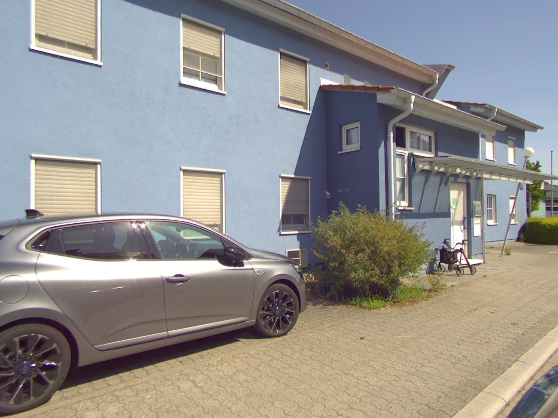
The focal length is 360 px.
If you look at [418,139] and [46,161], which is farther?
[418,139]

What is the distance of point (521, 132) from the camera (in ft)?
62.1

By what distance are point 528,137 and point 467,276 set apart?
1447cm

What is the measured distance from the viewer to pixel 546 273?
896 cm

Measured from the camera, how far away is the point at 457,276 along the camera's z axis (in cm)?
844

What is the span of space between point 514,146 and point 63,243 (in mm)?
20608

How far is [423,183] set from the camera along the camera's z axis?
29.6ft

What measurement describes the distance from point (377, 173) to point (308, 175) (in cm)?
157

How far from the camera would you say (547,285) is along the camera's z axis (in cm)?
760

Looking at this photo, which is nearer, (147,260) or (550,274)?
(147,260)

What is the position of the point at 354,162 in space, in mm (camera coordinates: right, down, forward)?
(1718, -1016, 8418)

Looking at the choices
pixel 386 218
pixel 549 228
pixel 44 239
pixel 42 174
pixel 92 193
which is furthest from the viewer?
pixel 549 228

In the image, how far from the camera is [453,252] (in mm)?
8884

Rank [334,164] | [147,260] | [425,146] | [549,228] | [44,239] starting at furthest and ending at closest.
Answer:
[549,228], [425,146], [334,164], [147,260], [44,239]

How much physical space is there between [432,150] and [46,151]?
8.62 meters

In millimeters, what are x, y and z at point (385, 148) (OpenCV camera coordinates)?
(2285, -1257, 8002)

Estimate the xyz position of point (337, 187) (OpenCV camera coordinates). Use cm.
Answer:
(139, -50, 880)

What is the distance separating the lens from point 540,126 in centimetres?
1893

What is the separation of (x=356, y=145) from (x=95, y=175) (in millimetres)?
5615

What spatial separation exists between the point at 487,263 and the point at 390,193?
15.4 ft

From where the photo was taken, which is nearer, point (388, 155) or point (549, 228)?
point (388, 155)

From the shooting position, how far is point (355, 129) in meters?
8.68

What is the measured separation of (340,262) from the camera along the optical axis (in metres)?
6.62
